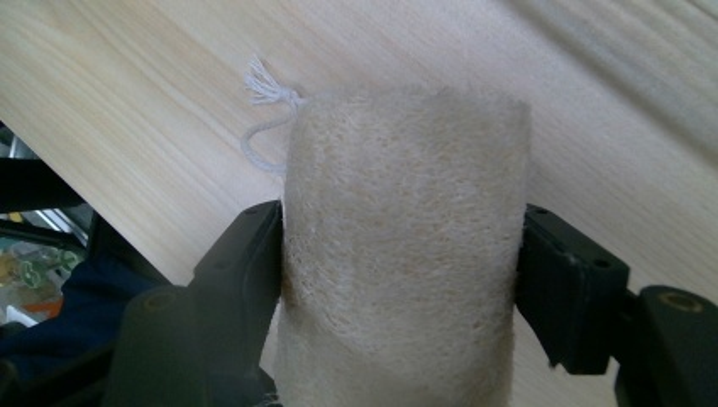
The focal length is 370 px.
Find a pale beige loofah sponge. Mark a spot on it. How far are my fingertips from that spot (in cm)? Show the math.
Where the fingertips would meet: pixel (387, 224), depth ≈ 11.2 cm
Pale beige loofah sponge: pixel (403, 246), depth ≈ 7.4 cm
Ahead = object depth − fingertip depth = 7.4 − 11.2 = -3.8 cm
Right of the fingertips ≈ 0.0 cm
Down from the fingertips ≈ 0.2 cm
Distance = √(ahead² + right² + down²) = √((-3.8)² + 0.0² + 0.2²) = 3.8 cm
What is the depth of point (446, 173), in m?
0.072
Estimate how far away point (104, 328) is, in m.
0.276
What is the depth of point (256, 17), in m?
0.140
